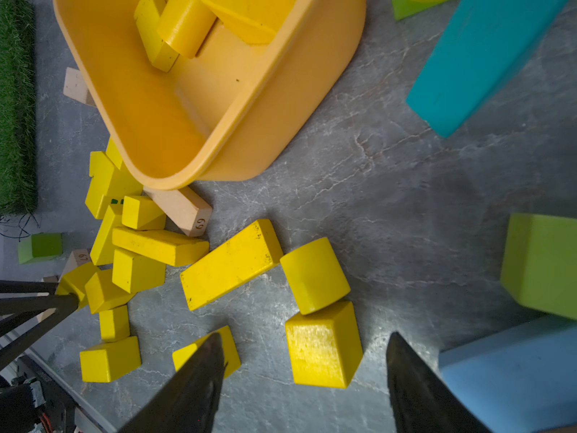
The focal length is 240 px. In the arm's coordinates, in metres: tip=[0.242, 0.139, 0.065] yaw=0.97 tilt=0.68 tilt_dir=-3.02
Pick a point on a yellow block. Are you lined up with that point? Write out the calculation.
Yellow block: at (323, 345)
Spot straight below the gripper: (329, 323)
Error right in the image ≈ -0.002 m
Error up in the image ≈ -0.010 m
Image right, in the arm's axes = (cos(yaw), sin(yaw)) = (cos(0.97), sin(0.97)) = (0.565, 0.825)
Image up, in the arm's axes = (-sin(yaw), cos(yaw)) = (-0.825, 0.565)
Move = error right × image right + error up × image up = -0.002 × (0.565, 0.825) + (-0.010) × (-0.825, 0.565) = (0.007, -0.007) m
New position = tip + move = (0.242, 0.139) + (0.007, -0.007) = (0.249, 0.132) m
Distance to move = √(0.007² + (-0.007)²) = 0.010 m
Lined up (within 0.02 m)? 0.010 < 0.02, so yes
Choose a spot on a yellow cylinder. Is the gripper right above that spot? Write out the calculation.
Yellow cylinder: at (314, 279)
Spot straight below the gripper: (329, 323)
Error right in the image ≈ -0.009 m
Error up in the image ≈ 0.020 m
Image right, in the arm's axes = (cos(yaw), sin(yaw)) = (cos(0.97), sin(0.97)) = (0.565, 0.825)
Image up, in the arm's axes = (-sin(yaw), cos(yaw)) = (-0.825, 0.565)
Move = error right × image right + error up × image up = -0.009 × (0.565, 0.825) + 0.020 × (-0.825, 0.565) = (-0.022, 0.004) m
New position = tip + move = (0.242, 0.139) + (-0.022, 0.004) = (0.220, 0.143) m
Distance to move = √((-0.022)² + 0.004²) = 0.022 m
Lined up (within 0.02 m)? 0.022 ≥ 0.02, so no
